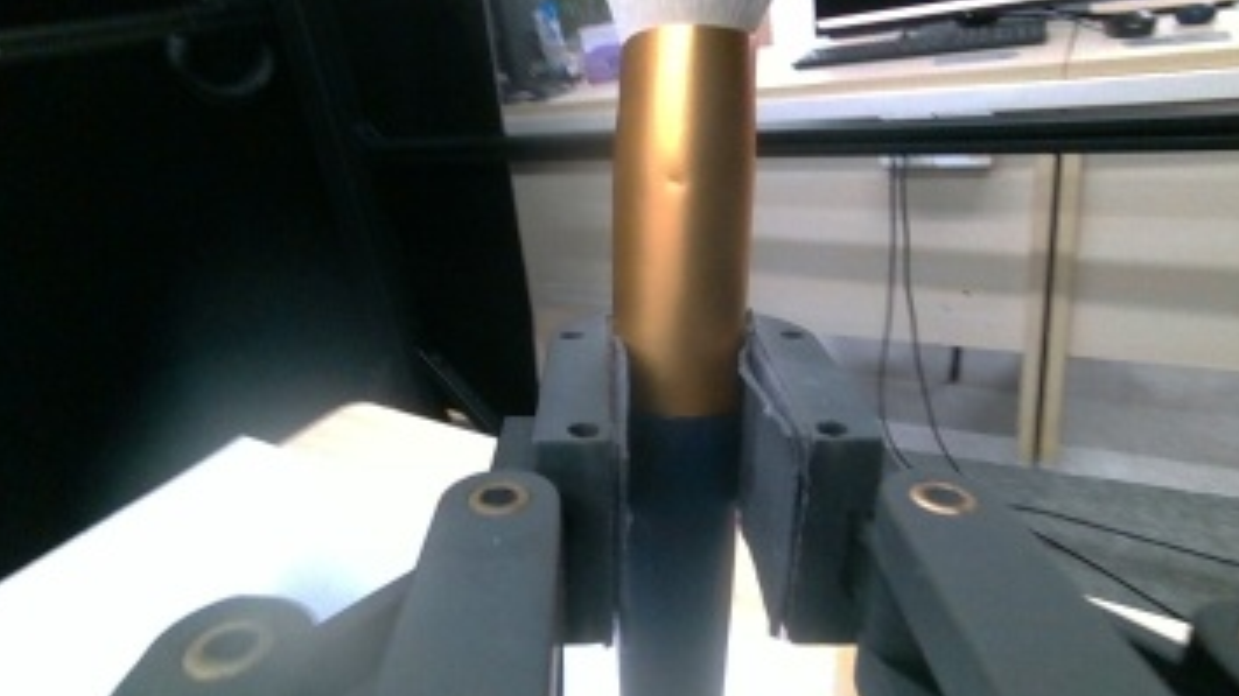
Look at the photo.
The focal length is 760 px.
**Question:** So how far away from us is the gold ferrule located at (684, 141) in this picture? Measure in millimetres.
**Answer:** 90

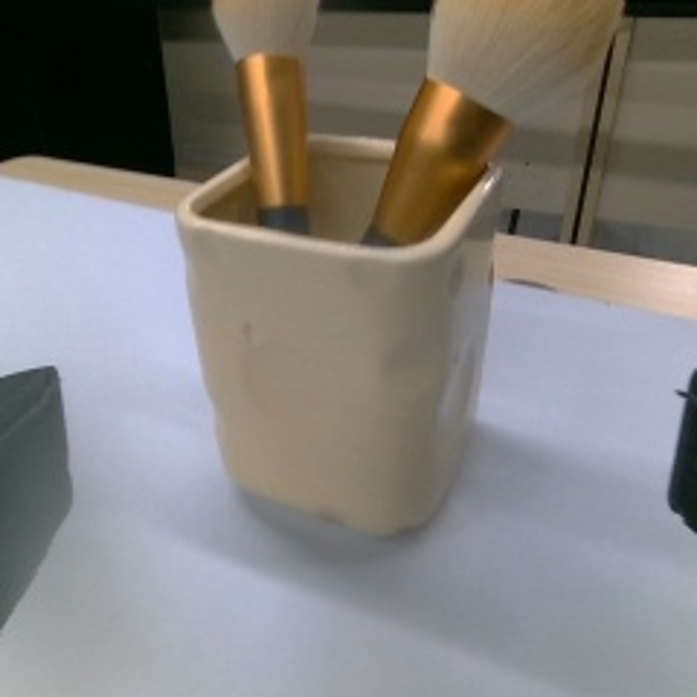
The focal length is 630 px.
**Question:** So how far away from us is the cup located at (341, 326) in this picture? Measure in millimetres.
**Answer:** 161

